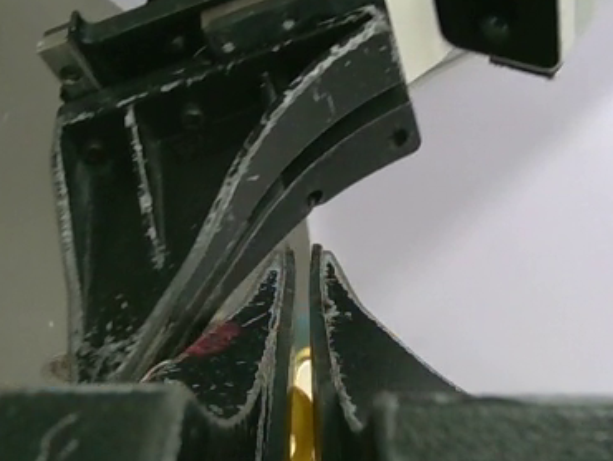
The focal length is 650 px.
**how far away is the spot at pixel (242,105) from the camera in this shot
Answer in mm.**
181 millimeters.

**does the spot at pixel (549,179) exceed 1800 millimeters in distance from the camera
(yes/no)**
No.

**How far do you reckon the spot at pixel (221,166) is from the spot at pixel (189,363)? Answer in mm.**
92 millimeters.

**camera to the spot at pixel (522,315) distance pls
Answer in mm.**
777 millimeters.

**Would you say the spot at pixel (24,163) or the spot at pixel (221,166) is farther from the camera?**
The spot at pixel (24,163).

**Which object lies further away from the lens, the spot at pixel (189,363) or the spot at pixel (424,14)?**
The spot at pixel (424,14).

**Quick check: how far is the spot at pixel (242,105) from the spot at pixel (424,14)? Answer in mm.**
67 millimeters.

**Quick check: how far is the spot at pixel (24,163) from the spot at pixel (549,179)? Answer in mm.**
607 millimeters.

